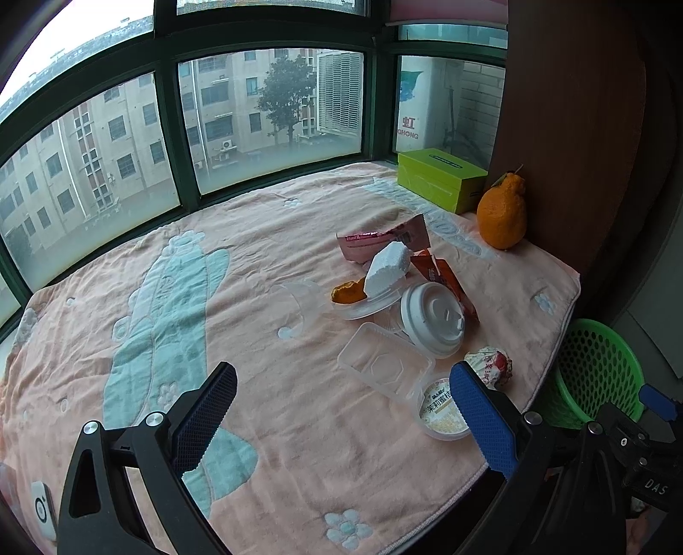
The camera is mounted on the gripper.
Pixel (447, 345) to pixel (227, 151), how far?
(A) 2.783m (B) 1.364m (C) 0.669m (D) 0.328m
C

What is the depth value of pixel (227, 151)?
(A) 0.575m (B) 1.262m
A

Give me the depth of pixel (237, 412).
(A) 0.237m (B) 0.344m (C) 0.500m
A

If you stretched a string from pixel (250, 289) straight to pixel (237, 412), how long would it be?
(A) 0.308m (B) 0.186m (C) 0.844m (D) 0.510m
B

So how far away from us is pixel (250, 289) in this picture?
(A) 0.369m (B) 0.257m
A

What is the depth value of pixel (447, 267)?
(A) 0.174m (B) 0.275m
B

